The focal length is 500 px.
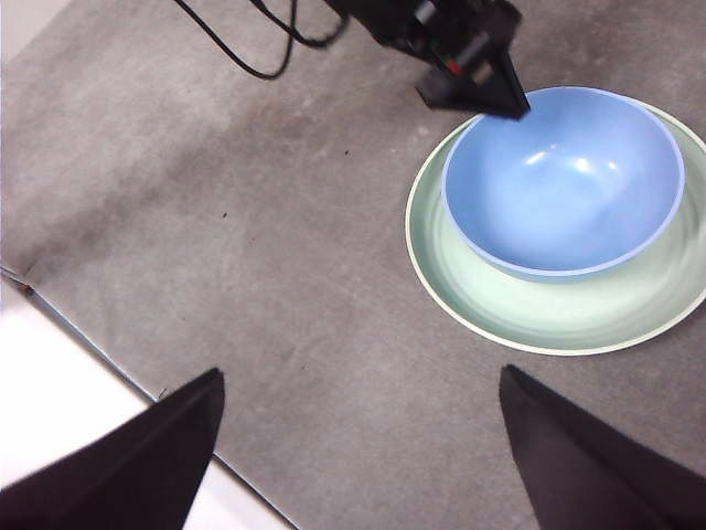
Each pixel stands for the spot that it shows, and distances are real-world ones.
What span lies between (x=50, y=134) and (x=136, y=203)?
193mm

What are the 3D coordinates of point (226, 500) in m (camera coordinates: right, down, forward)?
(-0.090, 0.157, 0.332)

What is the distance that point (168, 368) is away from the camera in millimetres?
390

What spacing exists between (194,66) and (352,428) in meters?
0.436

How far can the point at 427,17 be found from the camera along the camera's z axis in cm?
26.9

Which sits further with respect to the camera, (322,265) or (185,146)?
(185,146)

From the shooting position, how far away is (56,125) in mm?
579

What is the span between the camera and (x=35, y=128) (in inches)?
23.22

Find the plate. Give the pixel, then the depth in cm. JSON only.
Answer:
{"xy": [552, 315], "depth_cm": 32.1}

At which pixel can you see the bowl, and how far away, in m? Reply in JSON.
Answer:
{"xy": [563, 177], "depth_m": 0.365}

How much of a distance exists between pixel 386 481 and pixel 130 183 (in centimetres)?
37.7

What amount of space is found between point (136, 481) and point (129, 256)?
41.2 cm

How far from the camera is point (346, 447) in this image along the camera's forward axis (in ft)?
1.065

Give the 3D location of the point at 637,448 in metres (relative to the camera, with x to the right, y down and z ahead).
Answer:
(0.046, 0.031, 0.083)

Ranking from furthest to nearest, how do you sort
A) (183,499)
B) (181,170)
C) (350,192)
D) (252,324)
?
(181,170), (350,192), (252,324), (183,499)

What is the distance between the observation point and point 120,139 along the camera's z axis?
1.751 feet

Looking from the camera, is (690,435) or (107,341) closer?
(690,435)

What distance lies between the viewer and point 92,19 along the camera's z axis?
2.185 feet

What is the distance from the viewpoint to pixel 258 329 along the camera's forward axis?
15.06 inches
